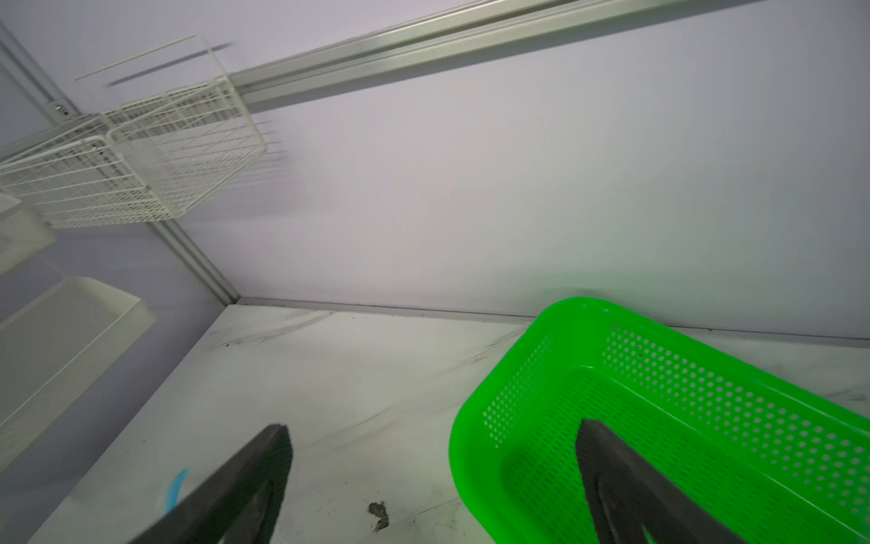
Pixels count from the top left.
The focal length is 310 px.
Query: How much more forward travel do the fingers need to be level with the green basket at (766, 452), in inches? Leave out the unit.
Result: 4.8
Query: From the jaws, how far left or right is the green basket, in inches?
Result: right 12.9
Query: Per the end effector's camera, does it need to go up or down to point at the green basket?
Result: down
